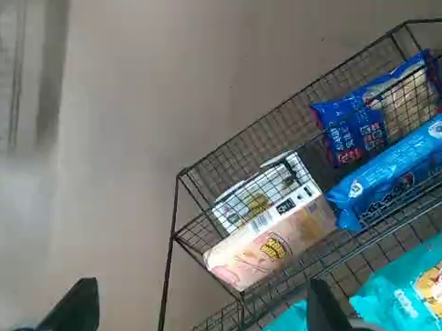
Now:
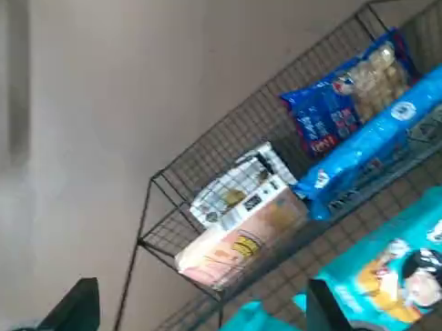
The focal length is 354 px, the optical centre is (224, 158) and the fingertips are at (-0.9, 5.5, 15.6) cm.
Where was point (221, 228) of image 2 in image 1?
[252, 229]
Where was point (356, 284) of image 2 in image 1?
[415, 289]
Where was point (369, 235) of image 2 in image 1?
[422, 245]
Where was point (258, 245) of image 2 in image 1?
[285, 250]
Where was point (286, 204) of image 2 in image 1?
[317, 211]
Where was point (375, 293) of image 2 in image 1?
[433, 299]
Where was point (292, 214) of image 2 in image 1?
[322, 221]
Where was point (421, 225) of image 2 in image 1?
out of view
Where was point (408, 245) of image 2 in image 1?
out of view
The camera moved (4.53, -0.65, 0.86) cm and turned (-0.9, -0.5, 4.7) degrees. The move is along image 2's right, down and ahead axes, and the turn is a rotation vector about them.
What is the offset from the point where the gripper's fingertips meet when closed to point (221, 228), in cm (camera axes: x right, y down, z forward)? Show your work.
Same point in image 1: (252, 229)
Lens distortion: small
Without the rotation = (252, 229) rotated by (0.9, 0.5, -4.7) degrees = (261, 221)
Disparity in x = 261 - 221 = 40 px
Pixels from centre = 261 - 224 = 37 px
Depth = (focal length * move right - pixels from centre * move ahead) / disparity = (354 * 4.53 - 37 * 0.86) / 40 = (1603.62 - 31.82) / 40 = 1571.8 / 40 = 39.3 cm
Right of the camera = (x - centre x) * depth / focal length = (221 - 224) * 39.3 / 354 = -0.3 cm
Down from the camera = (y - centre y) * depth / focal length = (228 - 158) * 39.3 / 354 = 7.8 cm
Offset = (right, down, depth) - fingertips = (-0.3, 7.8, 39.3) - (-0.9, 5.5, 15.6) = (0.6, 2.3, 23.7) cm
Between the fingers? no
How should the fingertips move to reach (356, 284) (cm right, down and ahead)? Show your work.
Same point in image 1: (415, 289)
Lens distortion: small
Without the rotation = (415, 289) rotated by (0.9, 0.5, -4.7) degrees = (428, 267)
Disparity in x = 428 - 356 = 72 px
Pixels from centre = 428 - 224 = 204 px
Depth = (focal length * move right - pixels from centre * move ahead) / disparity = (354 * 4.53 - 204 * 0.86) / 72 = (1603.62 - 175.44) / 72 = 1428.18 / 72 = 19.8 cm
Right of the camera = (x - centre x) * depth / focal length = (356 - 224) * 19.8 / 354 = 7.4 cm
Down from the camera = (y - centre y) * depth / focal length = (284 - 158) * 19.8 / 354 = 7.0 cm
Offset = (right, down, depth) - fingertips = (7.4, 7.0, 19.8) - (-0.9, 5.5, 15.6) = (8.3, 1.5, 4.2) cm
Between the fingers? no
